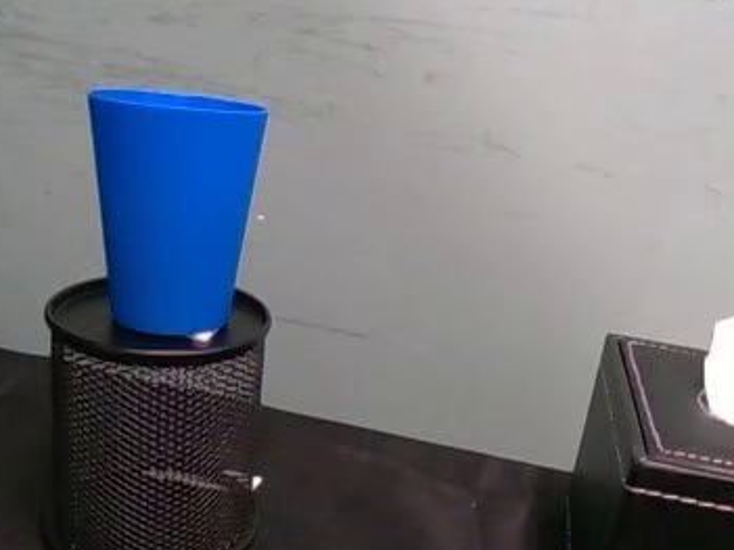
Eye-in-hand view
- closer to viewer the point at <429, 436> vs the point at <663, 166>: The point at <663, 166>.
- distance from camera to the point at <473, 408>: 716 millimeters.
- the point at <590, 285> distance from viewpoint: 663 millimeters.
- depth reading for the point at <377, 111>: 672 millimeters.
- distance between the point at <429, 436> and the point at <400, 247>: 174 millimeters.
- the point at <513, 341> depth from viewpoint: 691 millimeters.
- range to the point at <400, 247>: 695 millimeters.
